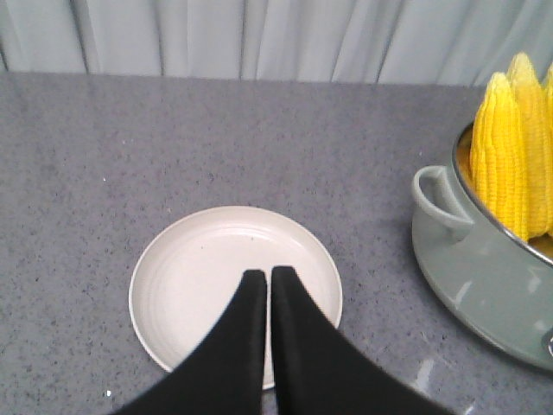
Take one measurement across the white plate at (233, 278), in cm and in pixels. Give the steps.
True size: about 19.3 cm
Opposite edges: (129, 306), (327, 253)
Size in the image = sqrt((327 - 129)^2 + (306 - 253)^2) = 205 px
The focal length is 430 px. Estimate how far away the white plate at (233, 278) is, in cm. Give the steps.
Distance from the camera = focal length * true size / size in the image = 430 * 19.3 / 205 = 40.5 cm
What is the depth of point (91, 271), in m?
0.429
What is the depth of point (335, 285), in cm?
40.9
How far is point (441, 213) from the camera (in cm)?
35.3
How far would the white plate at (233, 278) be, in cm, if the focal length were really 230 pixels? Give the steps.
Distance from the camera = focal length * true size / size in the image = 230 * 19.3 / 205 = 21.7 cm
